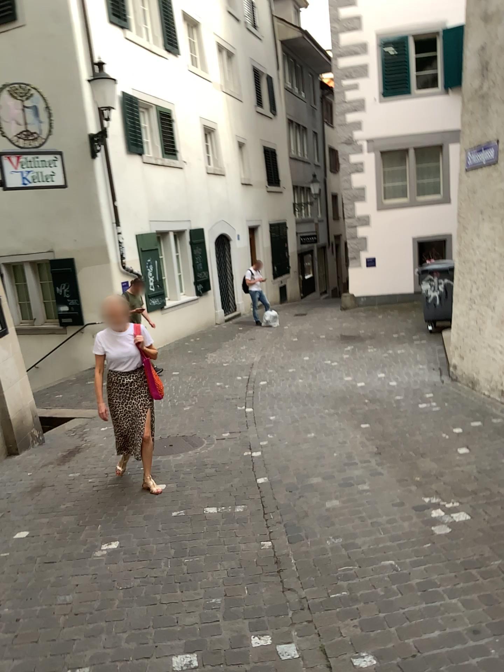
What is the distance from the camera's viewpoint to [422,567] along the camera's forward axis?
2900 millimetres

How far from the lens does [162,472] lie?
4.86 meters

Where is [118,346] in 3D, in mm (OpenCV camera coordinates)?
(-1078, 100, 4480)

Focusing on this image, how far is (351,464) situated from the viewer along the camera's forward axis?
4609 mm

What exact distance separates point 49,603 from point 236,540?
112cm

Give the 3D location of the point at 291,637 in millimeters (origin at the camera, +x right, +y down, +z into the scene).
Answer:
(169, 1338, 2469)

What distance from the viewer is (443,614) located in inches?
98.0

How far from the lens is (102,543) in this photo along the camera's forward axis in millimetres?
3578

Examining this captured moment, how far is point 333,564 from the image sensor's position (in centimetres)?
306

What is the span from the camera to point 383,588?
109 inches

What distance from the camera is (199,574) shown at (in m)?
3.08

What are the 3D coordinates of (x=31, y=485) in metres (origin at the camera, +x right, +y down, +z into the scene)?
(-1.92, 1.31, 4.86)

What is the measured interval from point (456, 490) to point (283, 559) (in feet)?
4.50

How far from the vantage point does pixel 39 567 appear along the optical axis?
3330mm
